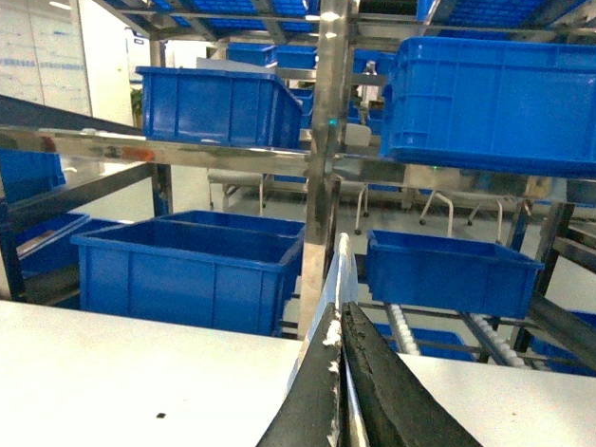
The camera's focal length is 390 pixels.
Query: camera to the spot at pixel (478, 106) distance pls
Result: About 21.7 inches
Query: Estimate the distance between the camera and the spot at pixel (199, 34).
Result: About 49.4 inches
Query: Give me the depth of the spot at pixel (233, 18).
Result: About 40.9 inches
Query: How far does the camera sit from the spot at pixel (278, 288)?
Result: About 30.4 inches
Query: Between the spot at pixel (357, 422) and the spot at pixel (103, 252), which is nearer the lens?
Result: The spot at pixel (357, 422)
